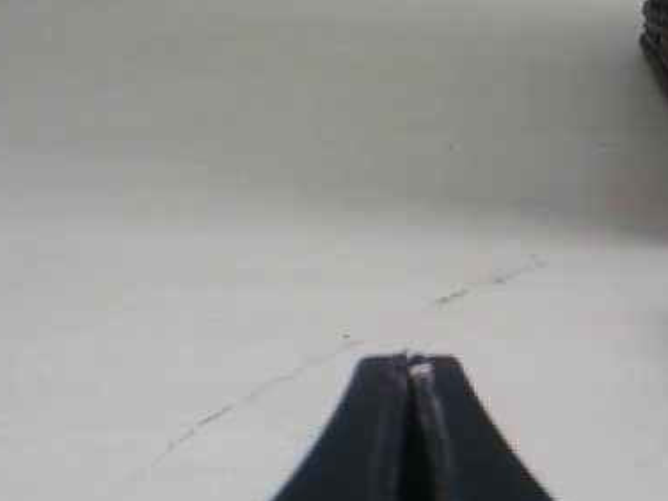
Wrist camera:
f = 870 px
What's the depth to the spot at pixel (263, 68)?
56.1 centimetres
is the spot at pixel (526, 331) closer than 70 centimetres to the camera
yep
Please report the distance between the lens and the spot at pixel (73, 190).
46.6 centimetres
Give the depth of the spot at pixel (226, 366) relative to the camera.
36.2 centimetres
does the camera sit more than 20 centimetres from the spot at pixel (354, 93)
yep
